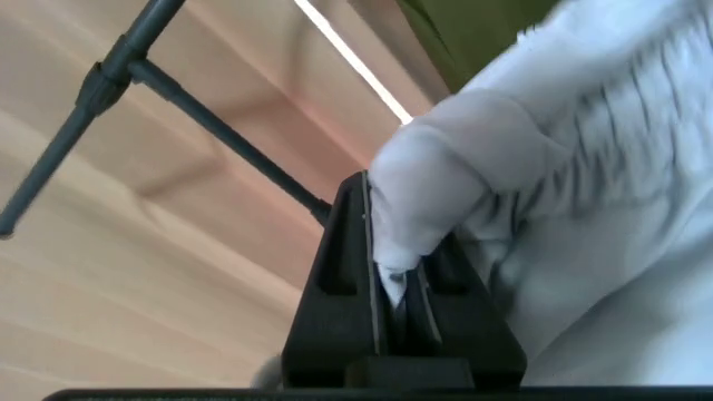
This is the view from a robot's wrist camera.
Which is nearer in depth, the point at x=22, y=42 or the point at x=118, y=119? point at x=22, y=42
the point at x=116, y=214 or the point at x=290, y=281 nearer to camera point at x=116, y=214
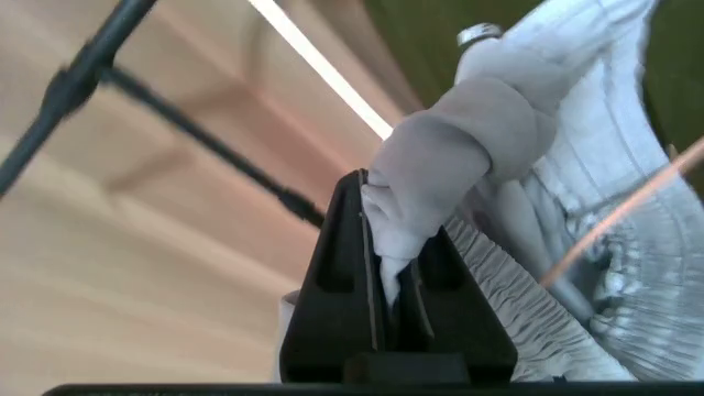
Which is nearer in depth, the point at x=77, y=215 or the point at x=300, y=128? point at x=77, y=215
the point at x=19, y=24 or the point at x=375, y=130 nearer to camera point at x=19, y=24
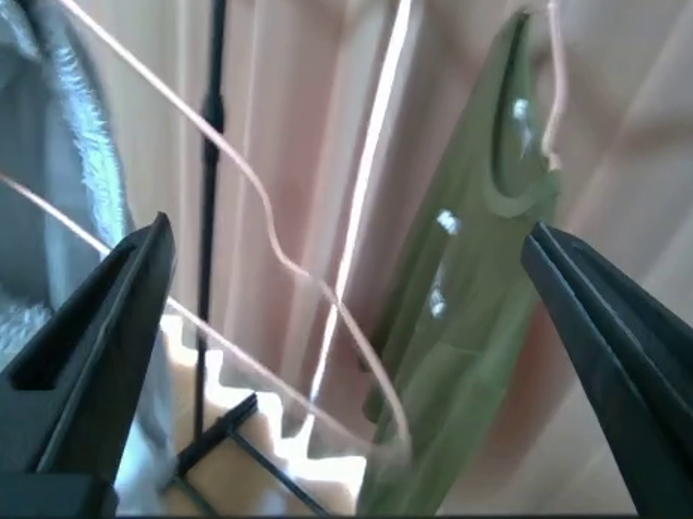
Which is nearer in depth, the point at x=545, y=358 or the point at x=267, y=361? point at x=545, y=358
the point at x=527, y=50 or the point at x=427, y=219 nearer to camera point at x=527, y=50
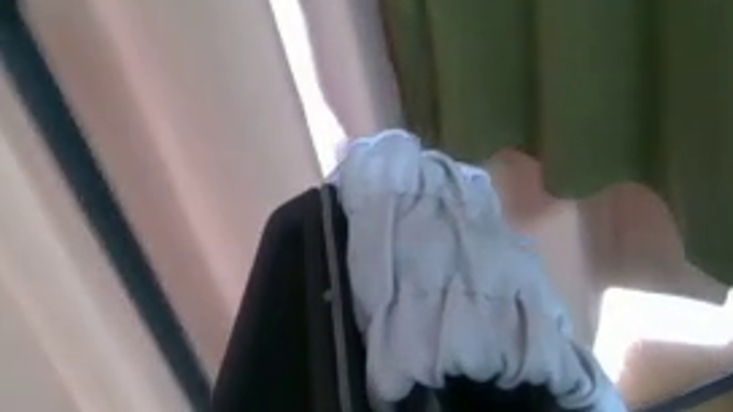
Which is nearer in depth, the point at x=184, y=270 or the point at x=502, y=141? point at x=502, y=141
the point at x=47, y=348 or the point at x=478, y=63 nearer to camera point at x=478, y=63
